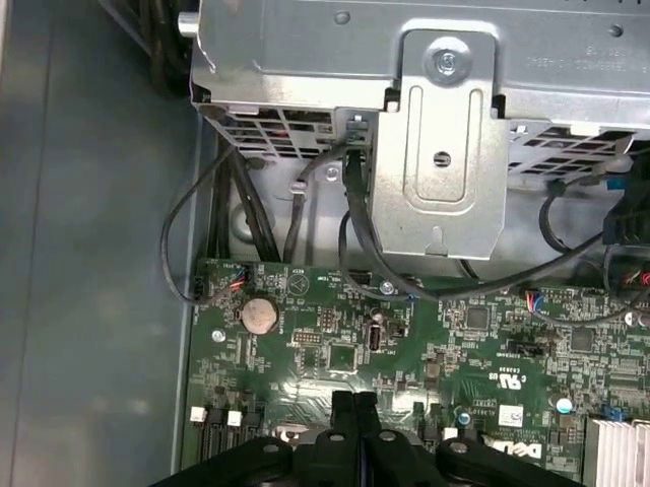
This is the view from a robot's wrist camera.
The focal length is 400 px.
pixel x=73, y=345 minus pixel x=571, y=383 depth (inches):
-3.6
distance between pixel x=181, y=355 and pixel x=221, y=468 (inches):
5.7
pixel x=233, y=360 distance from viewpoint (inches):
9.1
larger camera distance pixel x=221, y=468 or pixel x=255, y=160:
pixel x=255, y=160
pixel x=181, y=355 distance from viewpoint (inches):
8.9
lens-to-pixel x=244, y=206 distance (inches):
9.5
